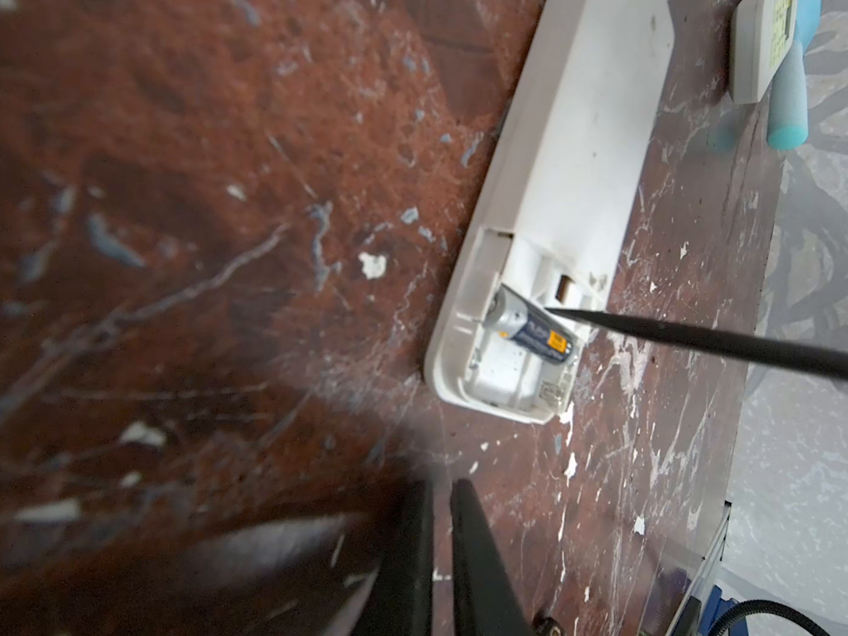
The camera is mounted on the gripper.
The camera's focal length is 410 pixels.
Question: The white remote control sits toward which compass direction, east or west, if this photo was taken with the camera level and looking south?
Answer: west

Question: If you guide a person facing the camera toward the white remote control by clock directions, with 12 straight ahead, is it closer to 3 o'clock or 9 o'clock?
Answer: 9 o'clock

